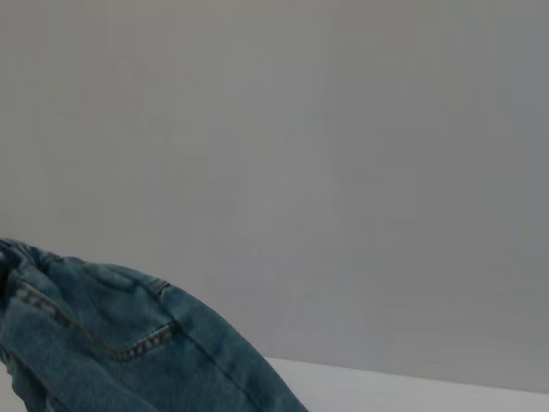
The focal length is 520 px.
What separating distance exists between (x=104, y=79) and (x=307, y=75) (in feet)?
0.791

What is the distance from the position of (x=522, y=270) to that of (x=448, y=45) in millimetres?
170

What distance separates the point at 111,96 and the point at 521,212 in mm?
407

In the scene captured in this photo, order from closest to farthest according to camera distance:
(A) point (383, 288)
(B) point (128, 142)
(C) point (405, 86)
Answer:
(C) point (405, 86), (A) point (383, 288), (B) point (128, 142)

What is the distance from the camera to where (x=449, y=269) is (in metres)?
0.411

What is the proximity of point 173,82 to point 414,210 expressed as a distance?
254 mm

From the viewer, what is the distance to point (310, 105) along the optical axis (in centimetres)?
42.3

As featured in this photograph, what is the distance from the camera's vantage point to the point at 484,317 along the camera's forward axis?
411mm

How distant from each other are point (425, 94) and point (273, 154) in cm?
14.6

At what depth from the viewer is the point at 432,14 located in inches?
13.73

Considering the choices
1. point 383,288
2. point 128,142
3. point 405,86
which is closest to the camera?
point 405,86

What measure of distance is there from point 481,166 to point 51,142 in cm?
49.4

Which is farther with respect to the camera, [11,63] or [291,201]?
[11,63]

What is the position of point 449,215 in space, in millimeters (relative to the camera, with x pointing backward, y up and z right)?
(-395, -5, 128)

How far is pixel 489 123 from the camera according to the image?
0.355m

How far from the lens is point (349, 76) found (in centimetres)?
39.6

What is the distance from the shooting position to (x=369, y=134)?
405 millimetres

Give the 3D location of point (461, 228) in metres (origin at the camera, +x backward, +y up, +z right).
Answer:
(-0.393, -0.016, 0.137)

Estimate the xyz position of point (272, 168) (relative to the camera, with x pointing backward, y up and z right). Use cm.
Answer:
(-46.9, 3.5, -0.7)

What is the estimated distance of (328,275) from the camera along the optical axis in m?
0.480

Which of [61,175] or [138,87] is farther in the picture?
[61,175]

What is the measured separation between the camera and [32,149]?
2.155 ft

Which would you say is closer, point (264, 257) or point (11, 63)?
point (264, 257)
